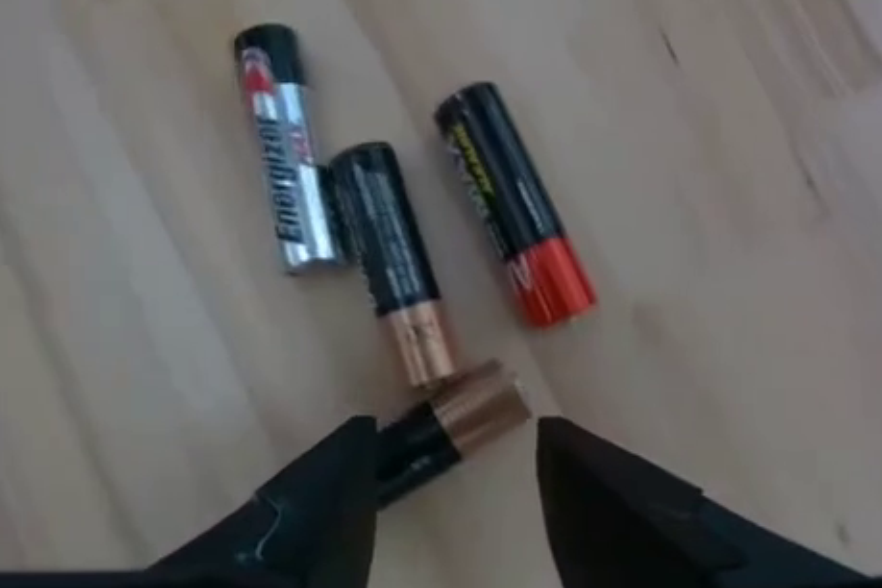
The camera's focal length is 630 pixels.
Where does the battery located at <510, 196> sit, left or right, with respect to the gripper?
Right
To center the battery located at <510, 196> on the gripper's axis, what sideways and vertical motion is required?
Right: 1.2 cm, then up: 3.9 cm
